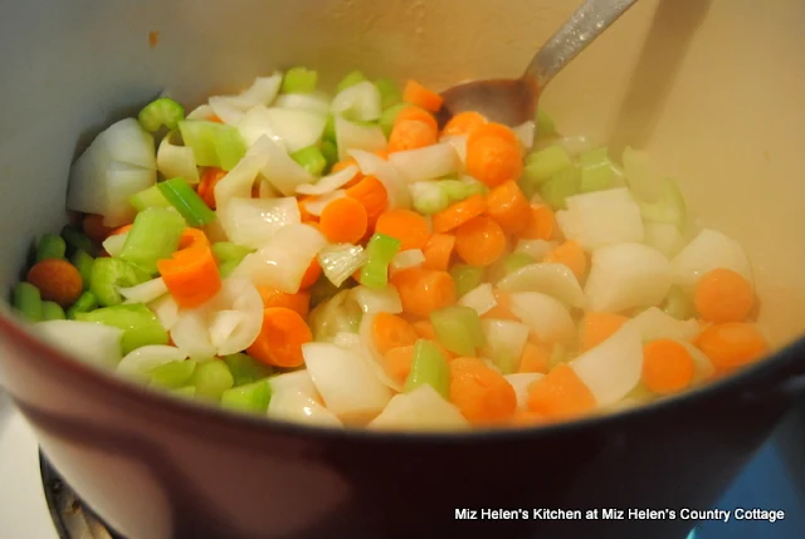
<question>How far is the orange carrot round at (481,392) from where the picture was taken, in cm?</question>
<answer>38.3 cm</answer>
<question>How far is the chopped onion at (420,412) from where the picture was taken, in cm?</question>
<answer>36.6 cm</answer>
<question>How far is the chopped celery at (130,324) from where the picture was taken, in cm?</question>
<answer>42.0 cm</answer>
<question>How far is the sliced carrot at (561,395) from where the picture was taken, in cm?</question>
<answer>38.5 cm</answer>
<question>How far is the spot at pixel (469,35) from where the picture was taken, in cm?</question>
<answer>52.0 cm</answer>
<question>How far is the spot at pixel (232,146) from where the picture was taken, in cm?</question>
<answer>48.0 cm</answer>
